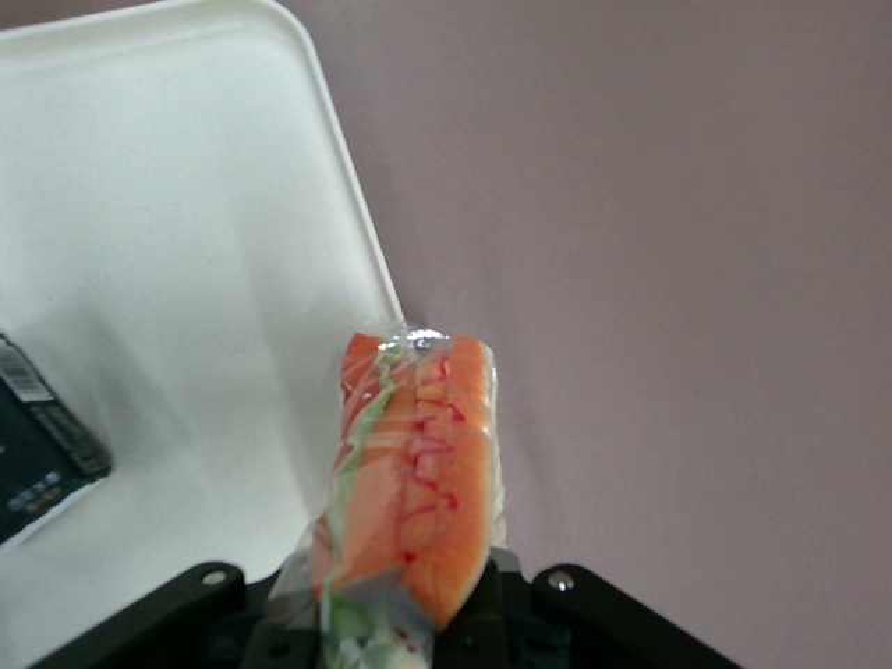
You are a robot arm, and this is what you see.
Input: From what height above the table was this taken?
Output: 25.6 centimeters
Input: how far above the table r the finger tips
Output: 9.9 centimeters
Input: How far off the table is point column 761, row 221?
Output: 0.0 centimeters
